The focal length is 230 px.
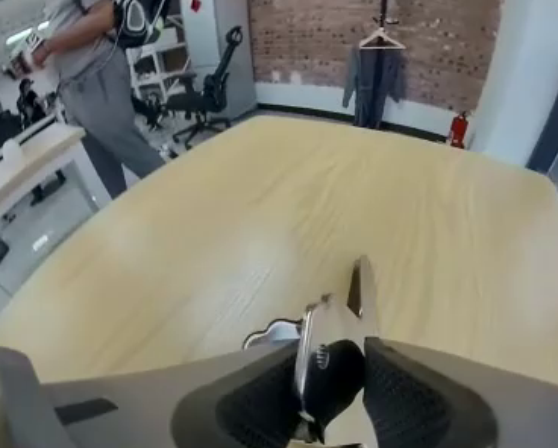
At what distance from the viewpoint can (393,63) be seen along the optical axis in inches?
64.26

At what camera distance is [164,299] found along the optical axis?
0.644ft

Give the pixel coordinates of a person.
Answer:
(93, 32)

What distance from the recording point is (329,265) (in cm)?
19.4

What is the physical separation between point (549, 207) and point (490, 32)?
7.417 feet

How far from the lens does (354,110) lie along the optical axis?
219.9cm

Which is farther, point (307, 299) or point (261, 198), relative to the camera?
point (261, 198)

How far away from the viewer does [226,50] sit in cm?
191.2

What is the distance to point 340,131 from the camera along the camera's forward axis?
0.408 metres

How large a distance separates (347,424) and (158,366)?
13.7 cm

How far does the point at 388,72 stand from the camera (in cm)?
167.6

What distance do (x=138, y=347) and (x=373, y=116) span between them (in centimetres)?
235.5

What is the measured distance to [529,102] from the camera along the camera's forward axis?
60.6 cm

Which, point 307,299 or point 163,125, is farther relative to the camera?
point 163,125

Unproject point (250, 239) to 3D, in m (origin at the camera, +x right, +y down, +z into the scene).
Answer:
(-0.028, 0.015, 0.232)

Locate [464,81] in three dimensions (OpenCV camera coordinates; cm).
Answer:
(161.4, -134.7, 143.9)

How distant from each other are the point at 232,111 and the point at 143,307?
2.819 meters
